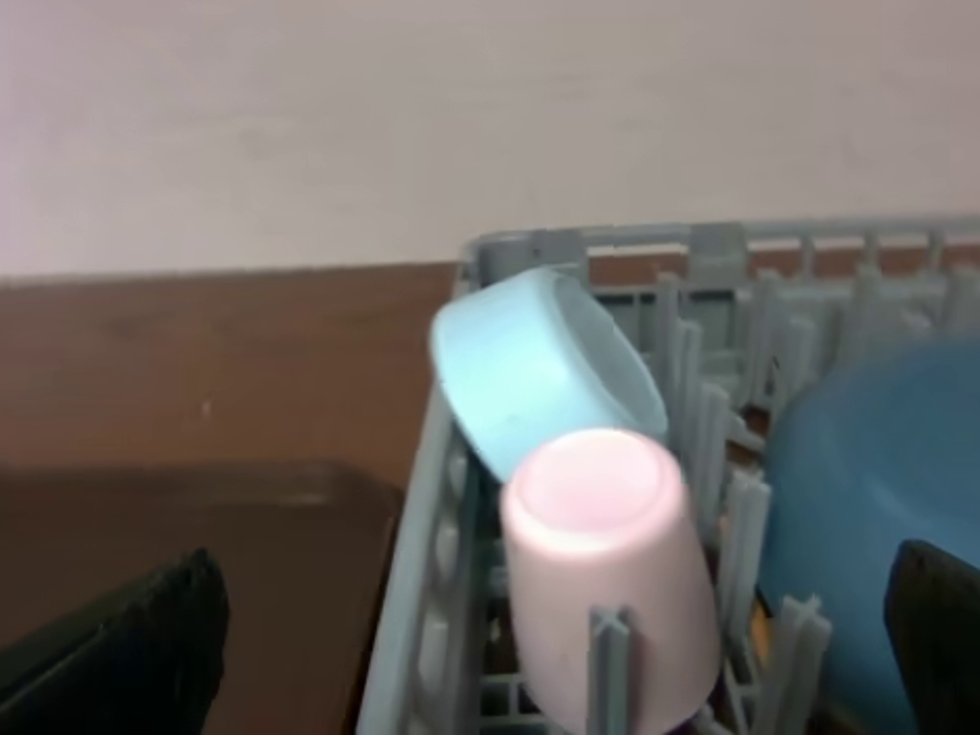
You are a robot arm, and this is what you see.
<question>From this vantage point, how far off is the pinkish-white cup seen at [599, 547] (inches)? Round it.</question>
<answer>About 7 inches</answer>
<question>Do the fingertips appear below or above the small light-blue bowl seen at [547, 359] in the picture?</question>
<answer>Below</answer>
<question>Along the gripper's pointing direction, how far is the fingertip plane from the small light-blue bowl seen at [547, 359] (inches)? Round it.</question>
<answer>About 6 inches</answer>
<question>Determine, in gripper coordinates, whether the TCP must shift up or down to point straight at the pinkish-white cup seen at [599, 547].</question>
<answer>Down</answer>
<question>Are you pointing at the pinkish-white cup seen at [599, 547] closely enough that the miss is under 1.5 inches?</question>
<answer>No</answer>
